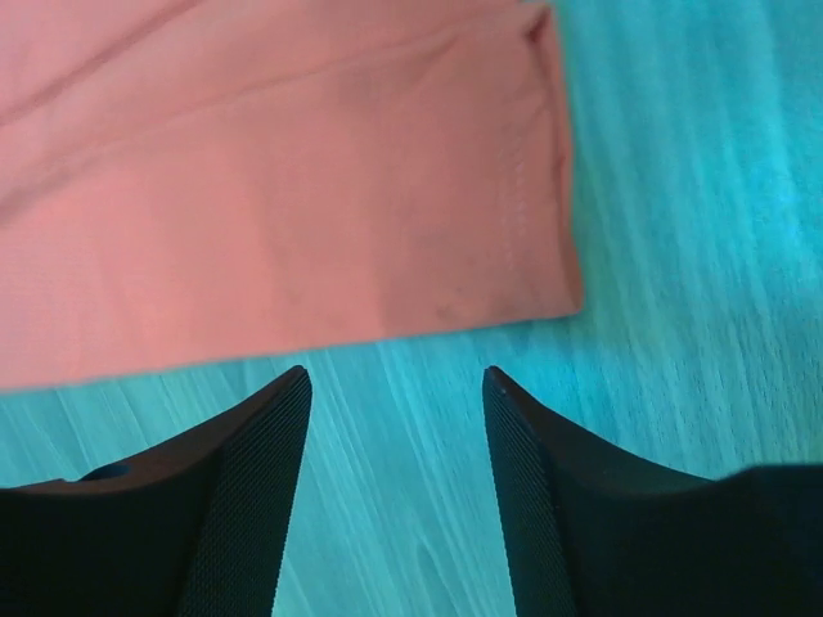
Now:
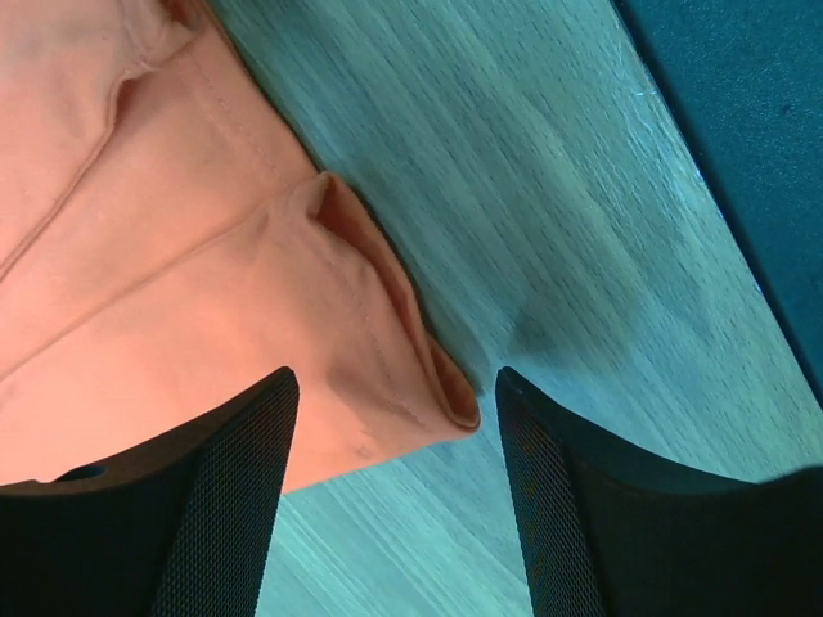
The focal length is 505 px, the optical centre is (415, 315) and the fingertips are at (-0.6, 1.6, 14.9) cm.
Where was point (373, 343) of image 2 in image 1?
[514, 195]
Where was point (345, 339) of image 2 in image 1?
[484, 185]
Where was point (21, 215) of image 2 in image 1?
out of view
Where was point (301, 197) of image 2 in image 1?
[503, 26]
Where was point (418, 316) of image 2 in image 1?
[570, 176]
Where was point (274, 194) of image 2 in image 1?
[472, 17]
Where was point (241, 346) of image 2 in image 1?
[363, 170]
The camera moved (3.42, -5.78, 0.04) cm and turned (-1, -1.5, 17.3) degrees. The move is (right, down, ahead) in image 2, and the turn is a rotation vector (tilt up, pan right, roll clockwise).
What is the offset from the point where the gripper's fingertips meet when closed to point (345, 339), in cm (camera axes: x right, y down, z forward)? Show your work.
Same point in image 1: (484, 185)
Lens distortion: small
Without the rotation = (484, 185) rotated by (1, 1.5, -17.3) degrees = (454, 159)
Shift in y = 159 − 339 = -180 px
Pixels from centre = 159 − 315 = -156 px
Depth = (focal length × move down − pixels from centre × move ahead) / shift = (505 × (-5.78) − (-156) × 0.04) / (-180) = (-2918.9 − (-6.24)) / (-180) = -2912.66 / (-180) = 16.2 cm
Right of the camera = (x − centre x) × depth / focal length = (345 − 415) × 16.2 / 505 = -2.2 cm
Down from the camera = (y − centre y) × depth / focal length = (339 − 315) × 16.2 / 505 = 0.8 cm
Offset = (right, down, depth) − fingertips = (-2.2, 0.8, 16.2) − (-0.6, 1.6, 14.9) = (-1.6, -0.8, 1.3) cm
Between the fingers? maybe
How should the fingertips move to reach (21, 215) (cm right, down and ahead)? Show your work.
Same point in image 1: out of view, so can't triangulate
Depth ≈ 18.8 cm
Right of the camera ≈ -14.9 cm
Down from the camera ≈ -3.8 cm
Offset = (right, down, depth) − fingertips = (-14.9, -3.8, 18.8) − (-0.6, 1.6, 14.9) = (-14.3, -5.4, 3.9) cm
Between the fingers? no
